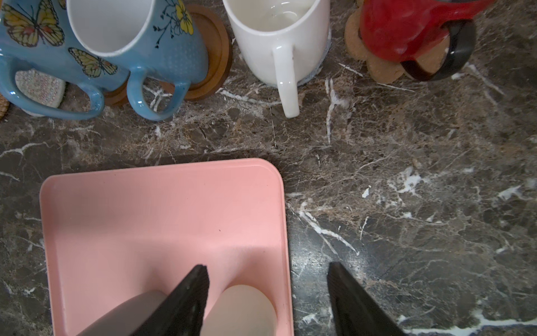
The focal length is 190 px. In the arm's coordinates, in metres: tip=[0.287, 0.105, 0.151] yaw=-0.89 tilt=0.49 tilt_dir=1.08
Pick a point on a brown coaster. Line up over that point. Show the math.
Brown coaster: at (209, 23)
Spot straight below the gripper: (290, 208)
Error right in the picture ≈ -0.099 m
Error up in the picture ≈ 0.215 m
Picture right, in the arm's axes = (cos(yaw), sin(yaw)) = (cos(-0.89), sin(-0.89)) = (0.629, -0.777)
Picture up, in the arm's axes = (-sin(yaw), cos(yaw)) = (0.777, 0.629)
Move = error right · picture right + error up · picture up = -0.099 · (0.629, -0.777) + 0.215 · (0.777, 0.629) = (0.105, 0.212) m
Target = tip + move = (0.287, 0.105) + (0.105, 0.212) = (0.392, 0.317) m
Distance to move = √(0.105² + 0.212²) = 0.237 m
Lined up to begin with (within 0.02 m)? 0.237 ≥ 0.02, so no
